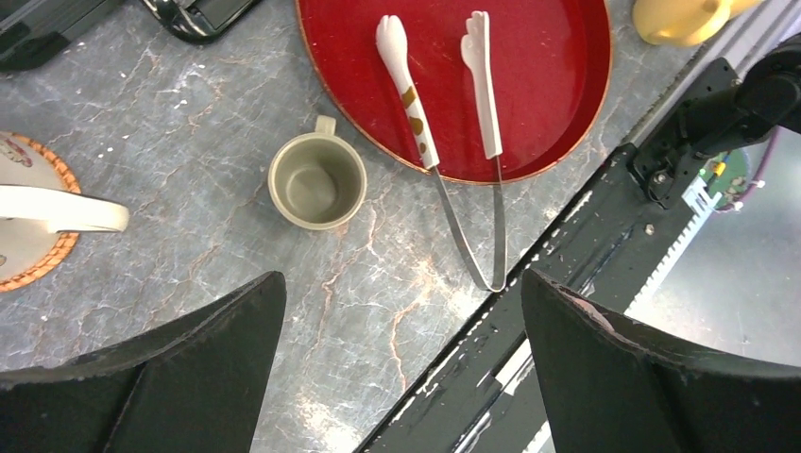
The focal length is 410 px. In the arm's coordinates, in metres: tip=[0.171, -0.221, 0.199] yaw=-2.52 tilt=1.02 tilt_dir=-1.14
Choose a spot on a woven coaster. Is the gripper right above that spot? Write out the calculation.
Woven coaster: pixel (25, 277)
Where the gripper would land: (338, 275)
Gap right in the picture ≈ -0.206 m
Gap up in the picture ≈ 0.001 m
Picture right, in the arm's axes = (cos(yaw), sin(yaw)) = (cos(-2.52), sin(-2.52)) = (-0.813, -0.582)
Picture up, in the arm's axes = (-sin(yaw), cos(yaw)) = (0.582, -0.813)
Move = gap right × picture right + gap up × picture up = -0.206 × (-0.813, -0.582) + 0.001 × (0.582, -0.813) = (0.168, 0.119) m
Target = tip + move = (0.171, -0.221) + (0.168, 0.119) = (0.339, -0.102) m
Length of the move = √(0.168² + 0.119²) = 0.206 m
Lined up (within 0.02 m)? 0.206 ≥ 0.02, so no
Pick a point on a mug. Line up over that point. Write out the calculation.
Mug: pixel (318, 174)
Where the gripper would land: (338, 275)
Gap right in the picture ≈ -0.018 m
Gap up in the picture ≈ 0.080 m
Picture right, in the arm's axes = (cos(yaw), sin(yaw)) = (cos(-2.52), sin(-2.52)) = (-0.813, -0.582)
Picture up, in the arm's axes = (-sin(yaw), cos(yaw)) = (0.582, -0.813)
Move = gap right × picture right + gap up × picture up = -0.018 × (-0.813, -0.582) + 0.080 × (0.582, -0.813) = (0.061, -0.055) m
Target = tip + move = (0.171, -0.221) + (0.061, -0.055) = (0.232, -0.276) m
Length of the move = √(0.061² + (-0.055)²) = 0.082 m
Lined up already (within 0.02 m)? 0.082 ≥ 0.02, so no
